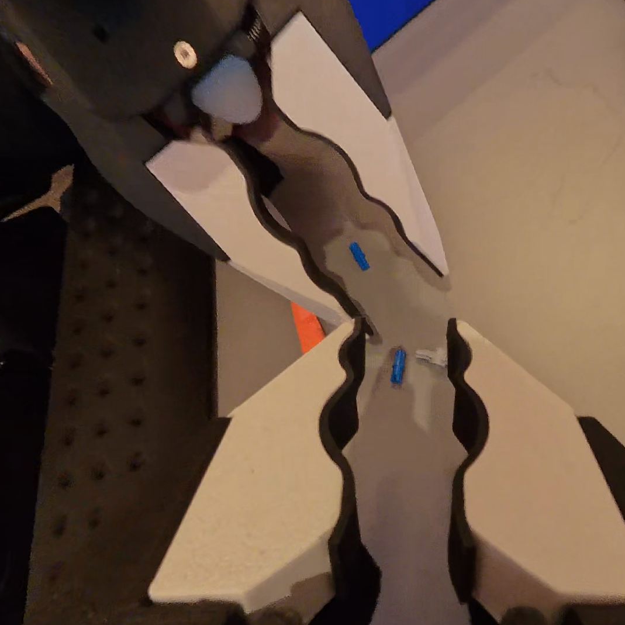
- camera-to-grey pin located at (432, 355) distance: 21.2 cm.
- camera-to-spot at pixel (580, 450) distance: 7.5 cm.
- camera-to-spot at pixel (139, 95) distance: 17.1 cm.
- camera-to-spot at pixel (462, 138) distance: 25.8 cm.
- camera-to-spot at pixel (462, 317) distance: 21.6 cm.
- camera-to-spot at pixel (411, 446) distance: 20.2 cm.
- front-most of the spot at pixel (420, 352), the spot at pixel (38, 9): The spot at pixel (38, 9).
- line length the grey pin located at (432, 355) to the spot at pixel (38, 9): 17.4 cm.
